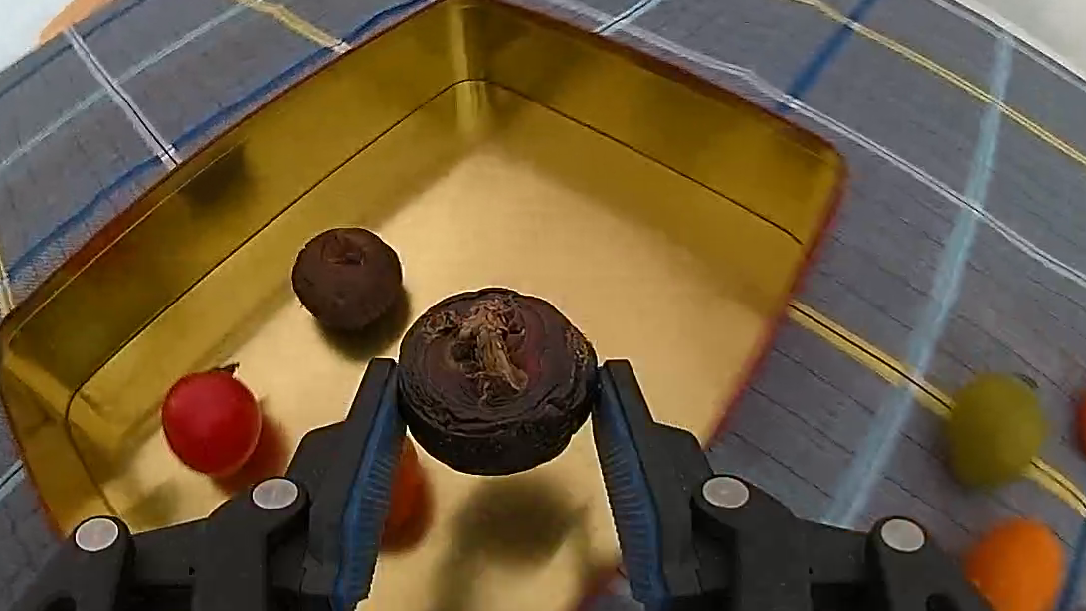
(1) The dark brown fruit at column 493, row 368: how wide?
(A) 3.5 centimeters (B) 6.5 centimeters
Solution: A
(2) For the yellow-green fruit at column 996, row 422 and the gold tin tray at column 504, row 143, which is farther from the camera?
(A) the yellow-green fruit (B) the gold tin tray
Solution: B
